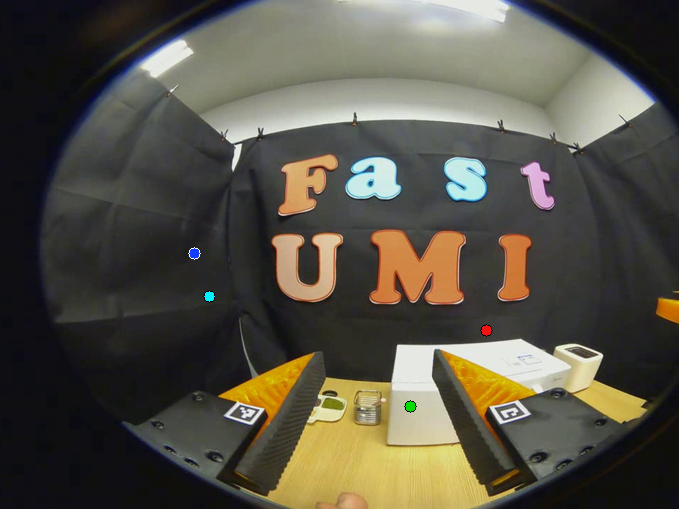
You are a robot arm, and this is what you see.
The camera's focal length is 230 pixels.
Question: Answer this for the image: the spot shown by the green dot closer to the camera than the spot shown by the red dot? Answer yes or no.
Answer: yes

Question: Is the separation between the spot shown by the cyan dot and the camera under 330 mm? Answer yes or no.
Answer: no

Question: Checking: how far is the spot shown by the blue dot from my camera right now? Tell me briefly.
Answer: Roughly 770 mm from the viewpoint.

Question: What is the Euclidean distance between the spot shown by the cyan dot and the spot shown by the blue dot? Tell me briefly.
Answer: approx 200 mm

